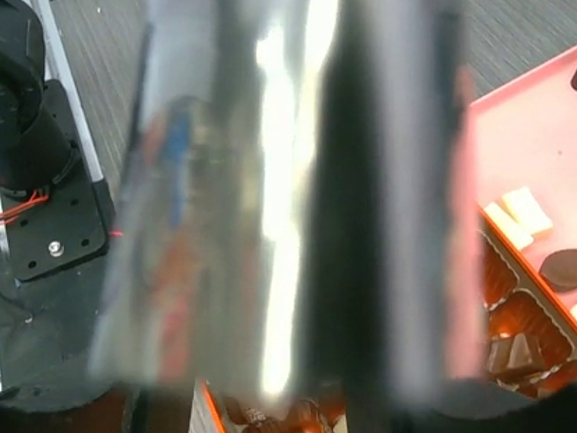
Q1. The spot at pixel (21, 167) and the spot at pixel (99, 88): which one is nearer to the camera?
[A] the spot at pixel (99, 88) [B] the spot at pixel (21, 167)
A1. [B]

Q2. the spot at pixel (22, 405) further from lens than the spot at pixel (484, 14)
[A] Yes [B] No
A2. [B]

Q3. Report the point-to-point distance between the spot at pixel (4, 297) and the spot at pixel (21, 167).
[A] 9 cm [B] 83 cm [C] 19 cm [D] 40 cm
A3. [A]

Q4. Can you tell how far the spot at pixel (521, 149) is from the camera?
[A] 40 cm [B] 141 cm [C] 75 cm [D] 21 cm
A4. [A]

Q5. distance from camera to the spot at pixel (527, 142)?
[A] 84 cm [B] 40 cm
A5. [B]

